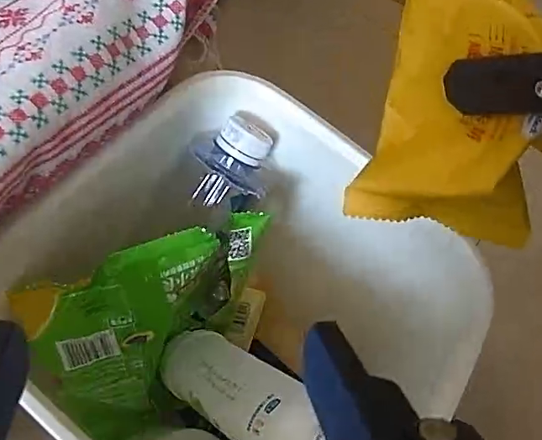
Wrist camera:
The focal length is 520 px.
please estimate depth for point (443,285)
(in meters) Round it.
It's roughly 0.30 meters from the lens.
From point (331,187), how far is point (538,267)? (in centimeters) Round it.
Around 55 centimeters.
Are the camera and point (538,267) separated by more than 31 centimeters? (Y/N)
Y
